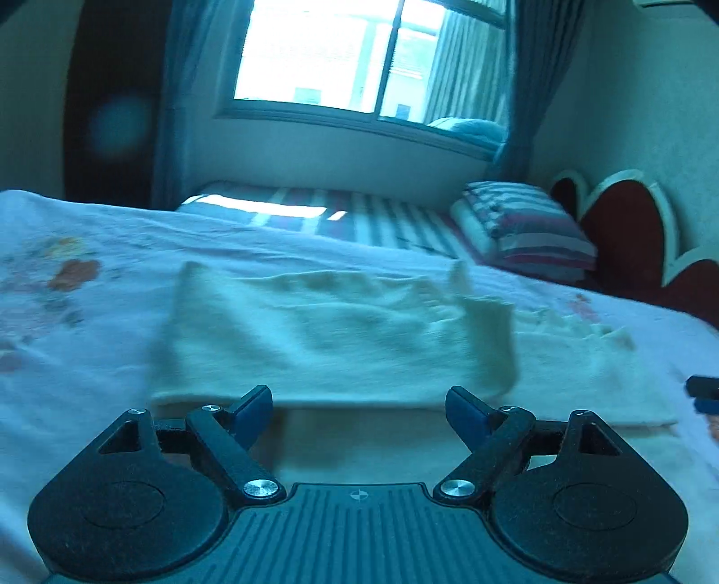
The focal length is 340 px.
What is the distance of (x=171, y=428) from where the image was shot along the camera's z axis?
87mm

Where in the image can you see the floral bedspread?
(68, 314)

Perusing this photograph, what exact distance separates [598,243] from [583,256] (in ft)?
0.968

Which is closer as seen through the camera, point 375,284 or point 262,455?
point 262,455

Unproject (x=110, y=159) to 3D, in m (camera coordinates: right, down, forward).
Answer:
(-1.518, -0.918, 1.451)

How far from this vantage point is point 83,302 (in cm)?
21.2

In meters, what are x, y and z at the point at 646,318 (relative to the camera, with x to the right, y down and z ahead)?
(0.517, 0.013, 0.446)

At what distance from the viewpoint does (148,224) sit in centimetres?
35.3

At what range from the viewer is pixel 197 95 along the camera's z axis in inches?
54.34

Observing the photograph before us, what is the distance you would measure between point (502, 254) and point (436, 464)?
125.0 cm

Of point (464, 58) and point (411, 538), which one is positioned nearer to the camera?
point (411, 538)

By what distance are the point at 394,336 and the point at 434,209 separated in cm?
180.3

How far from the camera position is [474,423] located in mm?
110

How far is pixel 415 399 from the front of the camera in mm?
192

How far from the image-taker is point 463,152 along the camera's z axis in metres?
1.737

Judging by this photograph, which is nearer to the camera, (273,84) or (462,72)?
(273,84)

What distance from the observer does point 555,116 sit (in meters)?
1.530

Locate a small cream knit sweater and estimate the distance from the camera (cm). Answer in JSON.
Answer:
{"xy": [341, 341], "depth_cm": 23.0}

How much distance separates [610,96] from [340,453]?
7.206 ft
